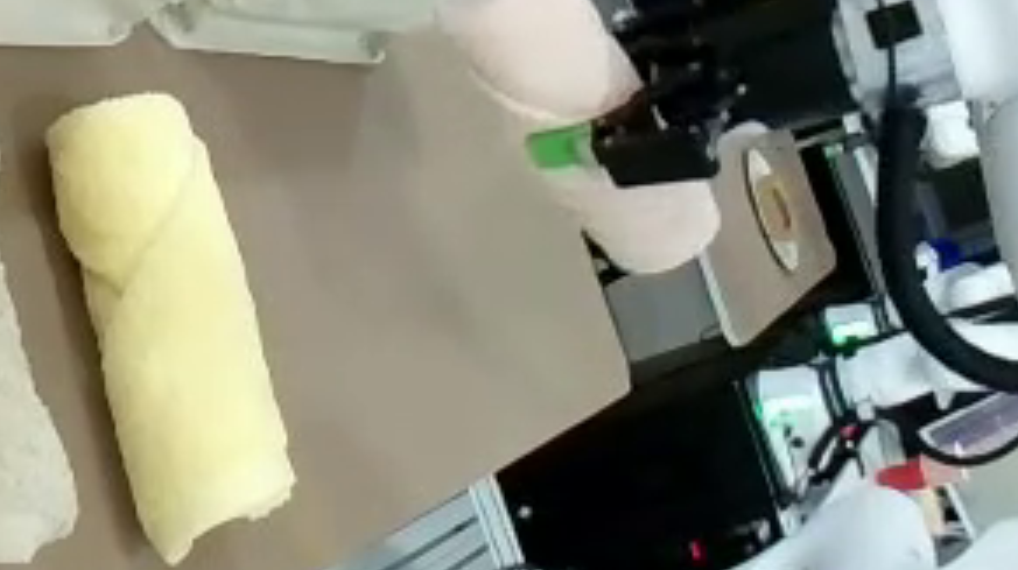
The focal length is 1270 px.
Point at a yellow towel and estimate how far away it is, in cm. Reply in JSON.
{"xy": [134, 190], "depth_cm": 58.5}
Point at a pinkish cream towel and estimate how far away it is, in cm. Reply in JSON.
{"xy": [522, 22], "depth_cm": 61.6}
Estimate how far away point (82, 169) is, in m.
0.591
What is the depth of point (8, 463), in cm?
43.4
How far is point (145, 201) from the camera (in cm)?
58.5
